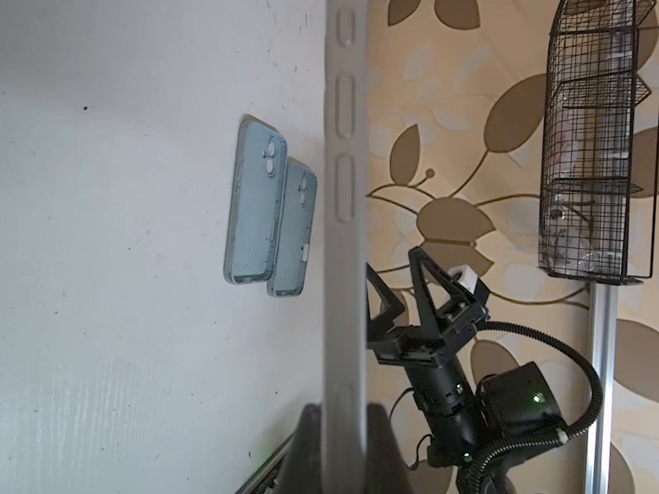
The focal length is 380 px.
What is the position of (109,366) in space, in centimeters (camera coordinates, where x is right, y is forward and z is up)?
(-14.4, 26.4, -7.2)

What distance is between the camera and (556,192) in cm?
50.6

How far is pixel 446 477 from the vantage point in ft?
2.291

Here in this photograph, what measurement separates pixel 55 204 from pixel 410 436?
0.678 m

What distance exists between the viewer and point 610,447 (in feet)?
1.941

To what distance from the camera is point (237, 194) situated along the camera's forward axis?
361mm

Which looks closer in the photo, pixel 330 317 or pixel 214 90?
pixel 330 317

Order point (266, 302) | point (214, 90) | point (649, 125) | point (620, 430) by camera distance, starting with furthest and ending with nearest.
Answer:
point (620, 430) → point (649, 125) → point (266, 302) → point (214, 90)

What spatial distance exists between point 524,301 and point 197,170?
56.3 cm

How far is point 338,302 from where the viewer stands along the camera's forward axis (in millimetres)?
74

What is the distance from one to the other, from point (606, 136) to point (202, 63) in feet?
1.857

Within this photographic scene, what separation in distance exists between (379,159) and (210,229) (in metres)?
0.458

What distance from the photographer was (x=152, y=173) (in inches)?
10.87

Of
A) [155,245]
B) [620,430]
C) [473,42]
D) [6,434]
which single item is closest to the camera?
[6,434]

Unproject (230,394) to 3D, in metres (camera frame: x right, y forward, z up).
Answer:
(-0.096, 0.391, -0.133)

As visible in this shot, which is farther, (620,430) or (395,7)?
(395,7)

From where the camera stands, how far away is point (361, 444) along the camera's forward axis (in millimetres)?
75

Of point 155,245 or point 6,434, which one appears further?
point 155,245

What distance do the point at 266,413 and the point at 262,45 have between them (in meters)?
0.382

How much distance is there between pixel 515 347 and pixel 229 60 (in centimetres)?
59.6

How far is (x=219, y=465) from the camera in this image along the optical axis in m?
0.386

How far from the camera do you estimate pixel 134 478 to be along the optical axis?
0.294 meters

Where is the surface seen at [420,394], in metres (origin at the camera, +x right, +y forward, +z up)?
(0.096, 0.411, -0.143)
